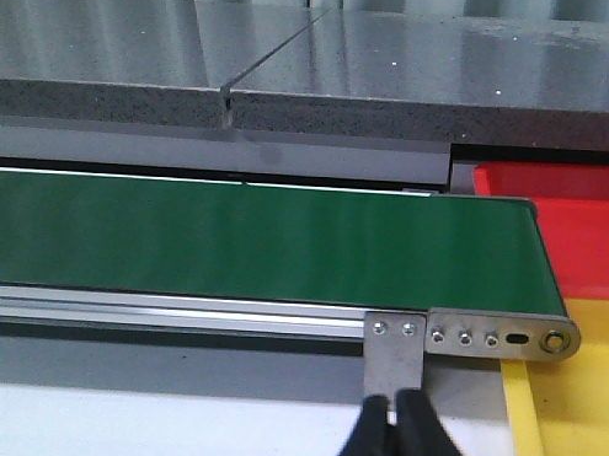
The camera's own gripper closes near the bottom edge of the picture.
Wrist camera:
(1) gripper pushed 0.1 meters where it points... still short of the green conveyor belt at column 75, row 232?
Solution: yes
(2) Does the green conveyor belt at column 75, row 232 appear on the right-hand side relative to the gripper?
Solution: no
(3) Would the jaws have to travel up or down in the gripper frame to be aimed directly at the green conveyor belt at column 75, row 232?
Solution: down
